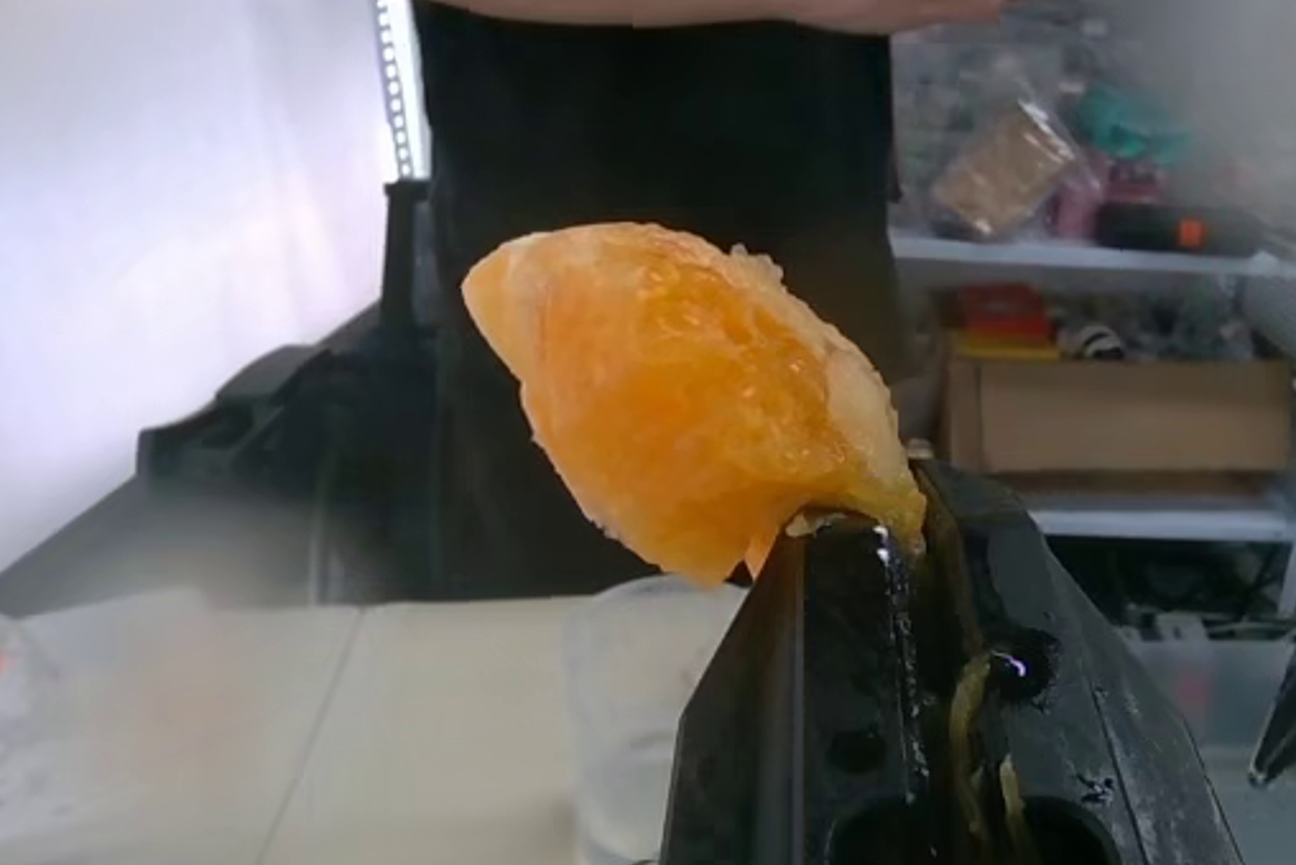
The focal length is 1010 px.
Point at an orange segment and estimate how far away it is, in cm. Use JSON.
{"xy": [702, 412], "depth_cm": 9.0}
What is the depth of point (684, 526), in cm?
9.6
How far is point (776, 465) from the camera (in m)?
0.09
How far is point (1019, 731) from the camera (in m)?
0.06
